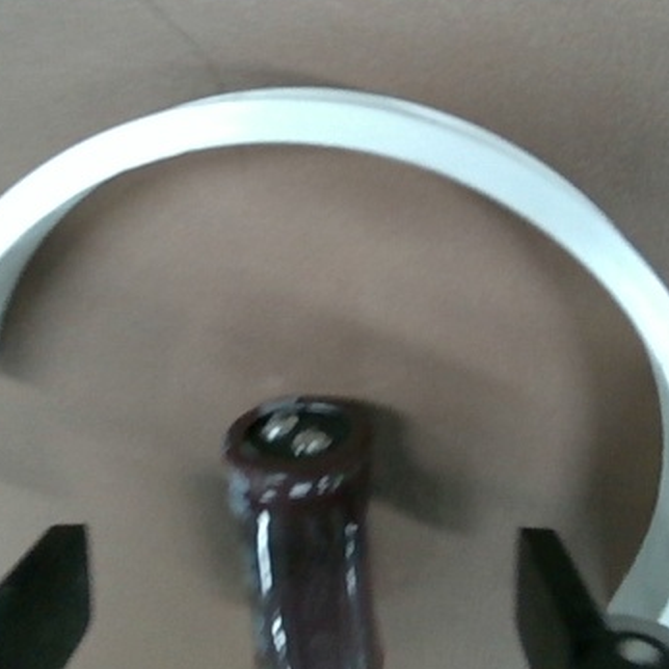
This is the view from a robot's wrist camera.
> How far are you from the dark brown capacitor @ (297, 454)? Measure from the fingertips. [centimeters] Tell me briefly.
The dark brown capacitor @ (297, 454) is located 3.6 cm from the end effector's fingertips.
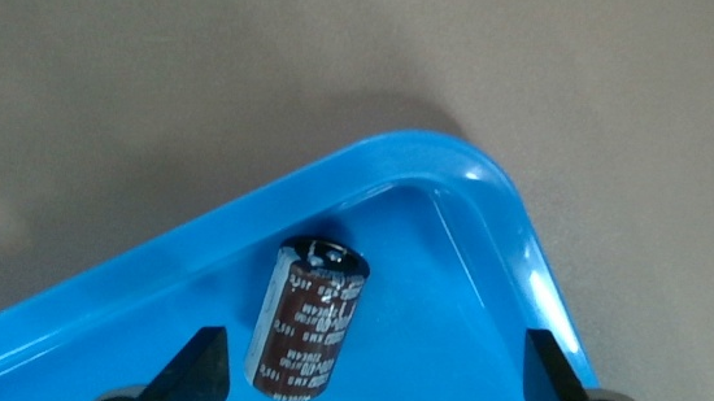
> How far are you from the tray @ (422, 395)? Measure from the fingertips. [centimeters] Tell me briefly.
The tray @ (422, 395) is located 4.3 cm from the end effector's fingertips.
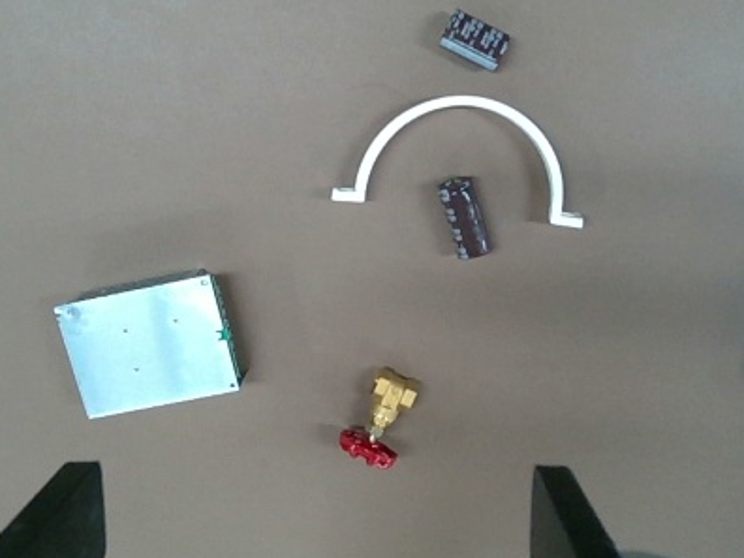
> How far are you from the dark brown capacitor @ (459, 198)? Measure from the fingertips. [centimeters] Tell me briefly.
The dark brown capacitor @ (459, 198) is located 42.1 cm from the end effector's fingertips.
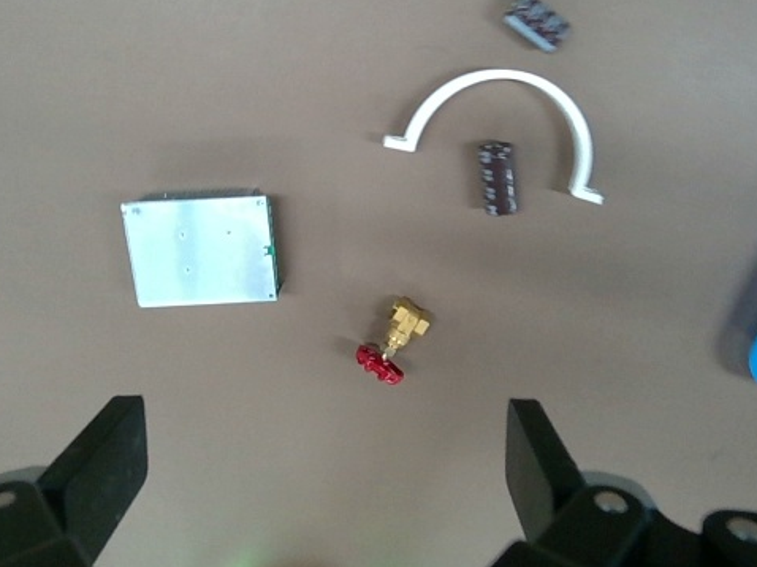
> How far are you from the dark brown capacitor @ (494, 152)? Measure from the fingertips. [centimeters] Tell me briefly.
The dark brown capacitor @ (494, 152) is located 40.3 cm from the end effector's fingertips.
